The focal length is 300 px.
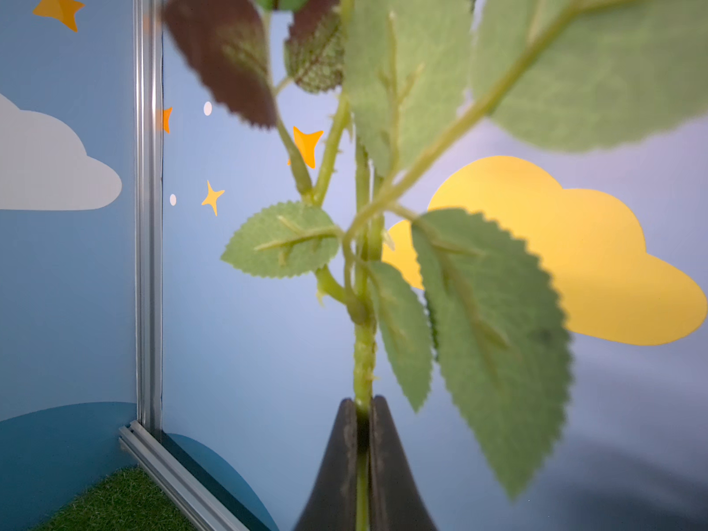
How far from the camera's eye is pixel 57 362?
1.669 ft

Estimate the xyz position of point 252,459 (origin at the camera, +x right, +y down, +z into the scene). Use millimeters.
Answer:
(-169, 298, 511)

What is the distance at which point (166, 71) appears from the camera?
530 millimetres

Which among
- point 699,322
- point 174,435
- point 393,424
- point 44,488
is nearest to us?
point 393,424

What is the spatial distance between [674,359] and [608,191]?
0.409ft

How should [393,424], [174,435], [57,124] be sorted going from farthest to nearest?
[174,435]
[57,124]
[393,424]

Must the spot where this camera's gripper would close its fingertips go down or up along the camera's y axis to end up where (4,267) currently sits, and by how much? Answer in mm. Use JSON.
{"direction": "up", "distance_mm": 44}

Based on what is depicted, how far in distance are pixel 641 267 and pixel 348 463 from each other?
266mm

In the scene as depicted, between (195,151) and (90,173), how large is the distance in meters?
0.176

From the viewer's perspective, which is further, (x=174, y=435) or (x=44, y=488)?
(x=174, y=435)

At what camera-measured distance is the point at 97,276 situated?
0.534 meters

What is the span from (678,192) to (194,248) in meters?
0.608

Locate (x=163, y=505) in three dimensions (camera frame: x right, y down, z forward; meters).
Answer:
(-0.352, 0.412, 0.573)

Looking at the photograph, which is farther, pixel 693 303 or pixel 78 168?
pixel 78 168

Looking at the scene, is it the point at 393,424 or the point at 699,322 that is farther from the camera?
the point at 699,322

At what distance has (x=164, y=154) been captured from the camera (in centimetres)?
55.3

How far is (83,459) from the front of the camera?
1.818ft

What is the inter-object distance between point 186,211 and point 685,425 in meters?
0.657

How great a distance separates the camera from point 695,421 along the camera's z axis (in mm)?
218

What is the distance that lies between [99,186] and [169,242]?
136 mm

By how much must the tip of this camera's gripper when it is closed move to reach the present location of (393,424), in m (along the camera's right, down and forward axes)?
(0.010, -0.004, -0.010)

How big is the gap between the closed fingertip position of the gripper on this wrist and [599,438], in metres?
0.268

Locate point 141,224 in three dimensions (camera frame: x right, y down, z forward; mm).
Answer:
(-398, -73, 559)

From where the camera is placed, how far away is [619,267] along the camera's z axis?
22.9cm

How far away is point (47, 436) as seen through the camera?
510 mm

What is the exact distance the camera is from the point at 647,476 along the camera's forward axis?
237mm

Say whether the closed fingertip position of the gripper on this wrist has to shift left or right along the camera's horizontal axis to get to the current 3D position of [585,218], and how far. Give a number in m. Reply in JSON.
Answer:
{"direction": "right", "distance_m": 0.185}
